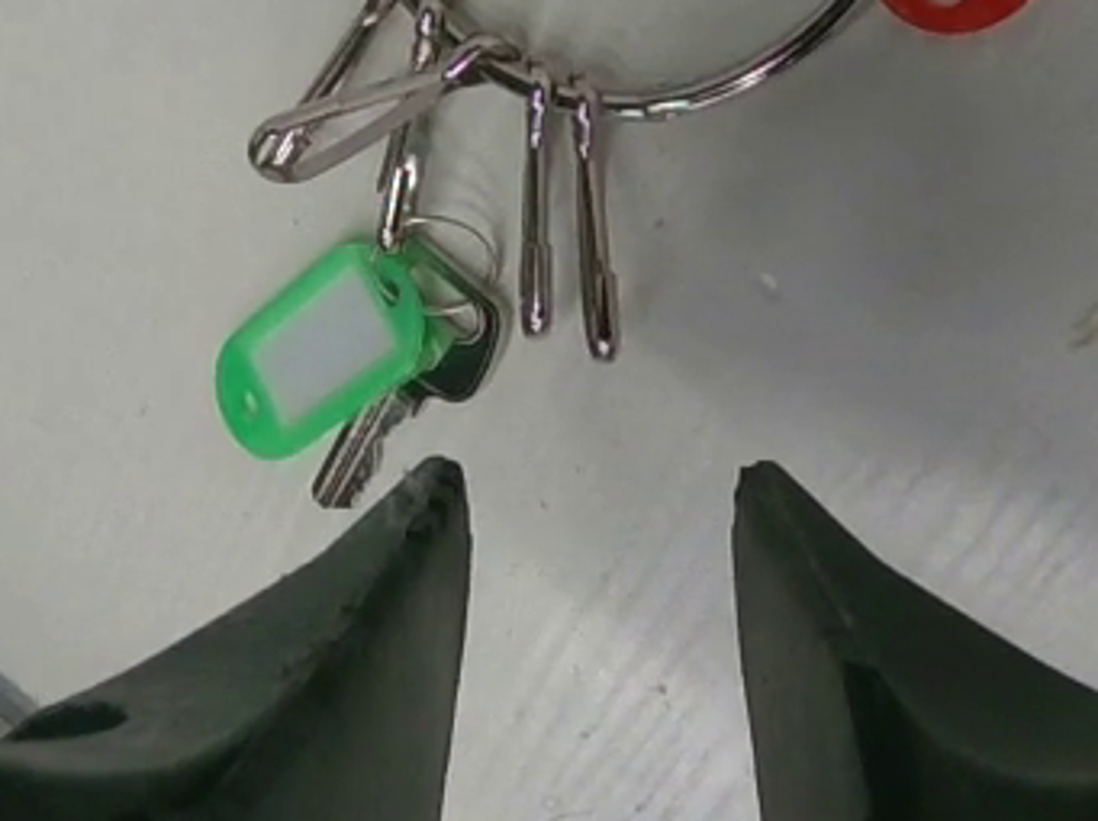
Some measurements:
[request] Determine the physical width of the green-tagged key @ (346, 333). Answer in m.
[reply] 0.022 meters.
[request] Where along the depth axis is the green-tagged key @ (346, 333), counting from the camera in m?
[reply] 0.195 meters.
